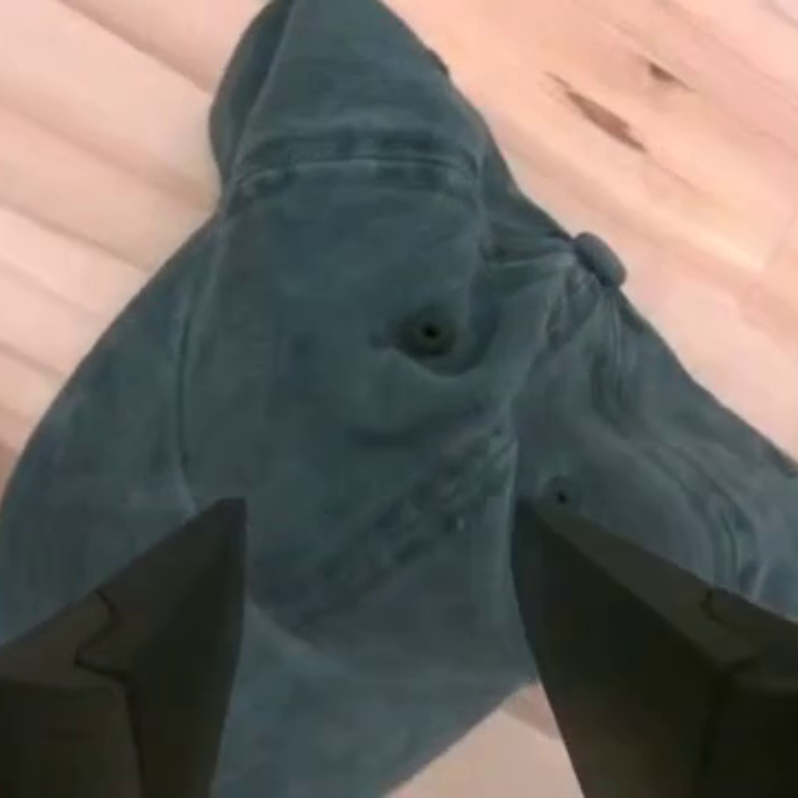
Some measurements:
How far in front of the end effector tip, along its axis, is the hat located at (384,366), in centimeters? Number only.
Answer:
6
